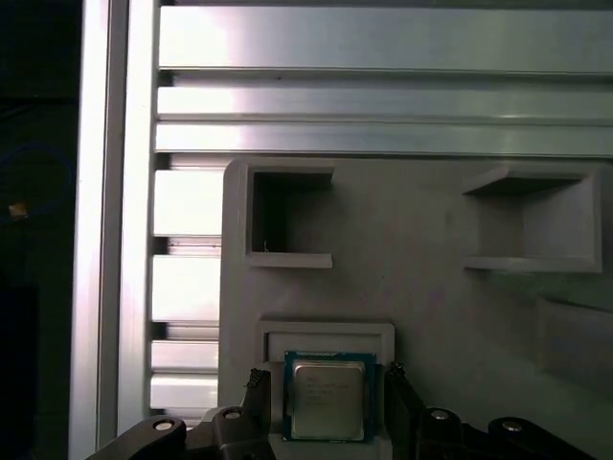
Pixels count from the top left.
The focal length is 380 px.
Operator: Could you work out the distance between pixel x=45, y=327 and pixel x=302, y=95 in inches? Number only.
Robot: 44.8
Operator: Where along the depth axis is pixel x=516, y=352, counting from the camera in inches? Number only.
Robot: 6.6
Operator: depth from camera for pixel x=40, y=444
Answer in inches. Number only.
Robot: 39.6
